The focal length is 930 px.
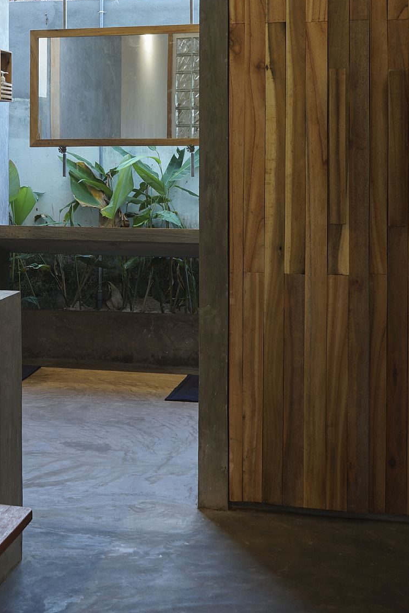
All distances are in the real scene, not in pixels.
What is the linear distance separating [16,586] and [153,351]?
10.4 ft

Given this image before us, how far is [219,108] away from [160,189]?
2.53m

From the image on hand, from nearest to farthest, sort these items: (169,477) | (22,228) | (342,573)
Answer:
(342,573)
(169,477)
(22,228)

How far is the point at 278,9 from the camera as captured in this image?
10.1 ft

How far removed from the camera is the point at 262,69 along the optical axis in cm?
311

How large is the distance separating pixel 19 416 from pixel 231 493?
2.70 feet

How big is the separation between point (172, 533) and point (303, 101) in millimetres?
1479

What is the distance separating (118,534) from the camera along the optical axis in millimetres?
3049

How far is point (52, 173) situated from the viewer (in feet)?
19.6

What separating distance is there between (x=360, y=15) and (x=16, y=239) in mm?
2898

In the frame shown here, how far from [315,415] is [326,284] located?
440 mm

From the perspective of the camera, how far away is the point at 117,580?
106 inches

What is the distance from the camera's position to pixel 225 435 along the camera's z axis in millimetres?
3280

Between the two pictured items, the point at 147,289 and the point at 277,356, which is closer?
the point at 277,356

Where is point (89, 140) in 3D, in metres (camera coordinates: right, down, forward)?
(-0.70, -1.01, 5.56)

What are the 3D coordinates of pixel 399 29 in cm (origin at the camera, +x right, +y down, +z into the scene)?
(64, -91, 303)

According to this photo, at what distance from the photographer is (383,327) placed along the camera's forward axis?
3150 mm

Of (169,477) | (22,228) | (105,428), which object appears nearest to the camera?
(169,477)

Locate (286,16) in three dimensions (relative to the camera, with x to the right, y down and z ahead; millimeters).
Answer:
(277, -972, 3075)

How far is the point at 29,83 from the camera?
5.89 metres

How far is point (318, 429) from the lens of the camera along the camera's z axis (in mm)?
3216

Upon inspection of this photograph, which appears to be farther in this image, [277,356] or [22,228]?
[22,228]

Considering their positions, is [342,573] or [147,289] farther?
[147,289]
